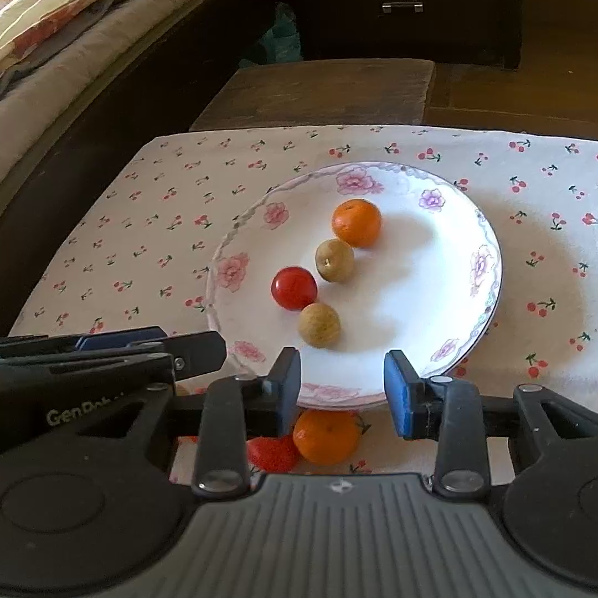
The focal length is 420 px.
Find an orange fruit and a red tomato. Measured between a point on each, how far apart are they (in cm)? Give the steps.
Orange fruit: pixel (356, 221), depth ~ 27.1 cm
Red tomato: pixel (295, 289), depth ~ 25.5 cm
Gap in the image plane ~ 5.8 cm
Depth gap = 27.1 - 25.5 = 1.6 cm
Distance = sqrt(gap in the image plane**2 + depth gap**2) = sqrt(5.8**2 + 1.6**2) = 6.0 cm
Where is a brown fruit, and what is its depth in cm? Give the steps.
Pixel: (335, 259)
Opposite edges: (334, 238), (334, 282)
Size in the image = 282 - 238 = 44 px
True size ~ 2.8 cm
Distance from the camera = focal length * true size / size in the image = 420 * 2.8 / 44 = 26.7 cm
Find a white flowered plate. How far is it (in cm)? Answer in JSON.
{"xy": [421, 294], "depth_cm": 25.6}
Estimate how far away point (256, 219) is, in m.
0.293
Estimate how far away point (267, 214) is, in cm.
29.7
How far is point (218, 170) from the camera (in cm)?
38.5
